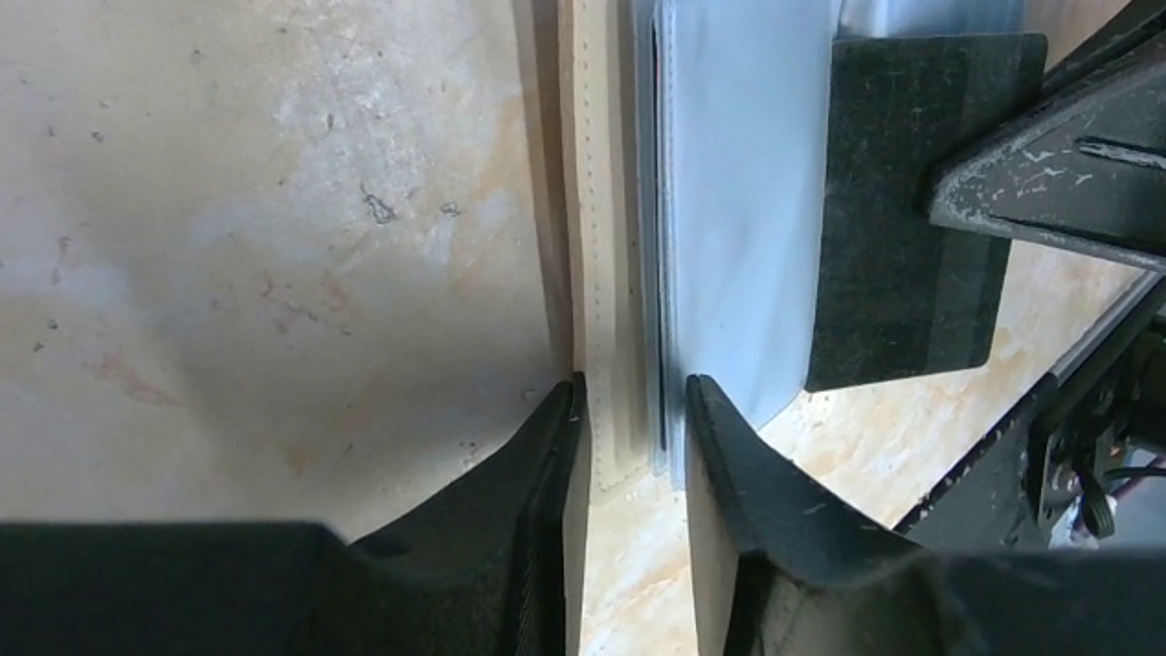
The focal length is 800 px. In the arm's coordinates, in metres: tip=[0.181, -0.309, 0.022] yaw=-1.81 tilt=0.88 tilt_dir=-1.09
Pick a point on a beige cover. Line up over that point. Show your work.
Beige cover: at (597, 149)
Spot straight below the gripper: (615, 385)
Gap right in the image ≈ -0.005 m
Gap up in the image ≈ 0.046 m
Image right, in the arm's axes = (cos(yaw), sin(yaw)) = (cos(-1.81), sin(-1.81)) = (-0.237, -0.972)
Image up, in the arm's axes = (-sin(yaw), cos(yaw)) = (0.972, -0.237)
Move = gap right × image right + gap up × image up = -0.005 × (-0.237, -0.972) + 0.046 × (0.972, -0.237) = (0.046, -0.006) m
Target = tip + move = (0.181, -0.309) + (0.046, -0.006) = (0.227, -0.315) m
Length of the move = √(0.046² + (-0.006)²) = 0.046 m
Lined up already (within 0.02 m)? 0.046 ≥ 0.02, so no
